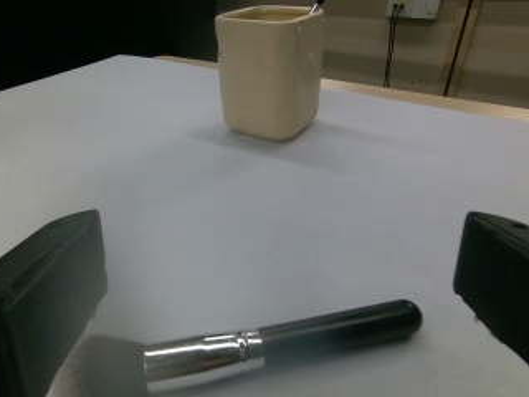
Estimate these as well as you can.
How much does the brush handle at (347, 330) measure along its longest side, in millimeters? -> about 76 mm
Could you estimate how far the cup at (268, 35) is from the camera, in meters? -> about 0.289 m
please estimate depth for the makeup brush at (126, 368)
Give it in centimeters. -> about 16.9 cm
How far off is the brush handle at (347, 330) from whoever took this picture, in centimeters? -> about 16.4 cm
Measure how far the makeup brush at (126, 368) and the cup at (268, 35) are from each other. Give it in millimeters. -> about 255 mm
